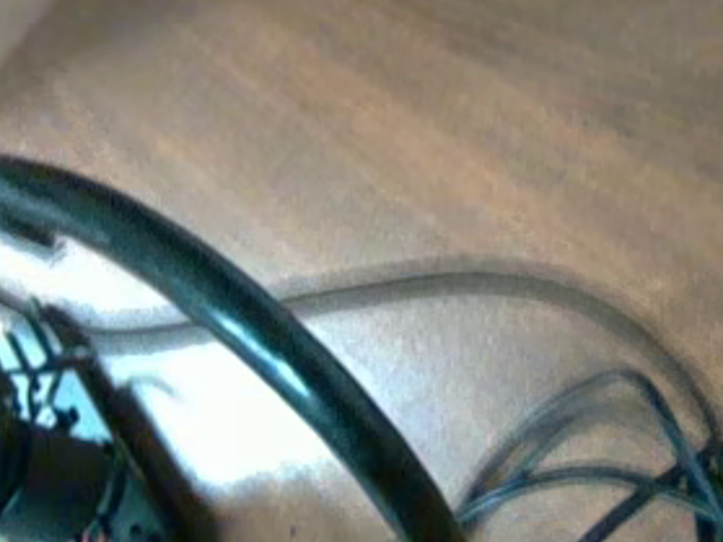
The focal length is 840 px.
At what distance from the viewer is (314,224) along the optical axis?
0.544m

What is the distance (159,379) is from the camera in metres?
0.566

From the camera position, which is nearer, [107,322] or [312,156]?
[312,156]

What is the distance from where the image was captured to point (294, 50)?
2.108 feet

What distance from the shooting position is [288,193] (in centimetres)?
57.4

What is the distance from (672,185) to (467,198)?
0.120 m

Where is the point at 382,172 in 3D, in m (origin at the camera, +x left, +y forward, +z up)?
(-0.015, 0.530, 0.061)

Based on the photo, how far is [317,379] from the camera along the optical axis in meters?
0.080

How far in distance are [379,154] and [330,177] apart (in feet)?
0.125

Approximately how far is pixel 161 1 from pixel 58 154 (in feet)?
0.539

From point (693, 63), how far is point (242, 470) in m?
0.335

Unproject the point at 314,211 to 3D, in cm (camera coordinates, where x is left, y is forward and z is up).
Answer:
(2.7, 55.1, 3.7)

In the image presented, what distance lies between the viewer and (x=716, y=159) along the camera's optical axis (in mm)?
398

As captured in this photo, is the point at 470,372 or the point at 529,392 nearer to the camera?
the point at 529,392

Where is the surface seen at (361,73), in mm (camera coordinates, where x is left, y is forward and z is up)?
(-2, 586, 133)

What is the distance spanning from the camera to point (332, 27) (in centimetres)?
62.8

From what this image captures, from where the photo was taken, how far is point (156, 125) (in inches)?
27.73

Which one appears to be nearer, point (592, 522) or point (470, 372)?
point (592, 522)

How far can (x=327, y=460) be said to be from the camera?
17.93 inches

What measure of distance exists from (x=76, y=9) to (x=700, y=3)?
64.7 cm

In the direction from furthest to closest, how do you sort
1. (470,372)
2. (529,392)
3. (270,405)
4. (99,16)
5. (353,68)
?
(99,16)
(353,68)
(270,405)
(470,372)
(529,392)

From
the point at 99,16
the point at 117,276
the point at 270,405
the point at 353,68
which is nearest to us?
the point at 270,405

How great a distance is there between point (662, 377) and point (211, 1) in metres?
0.535
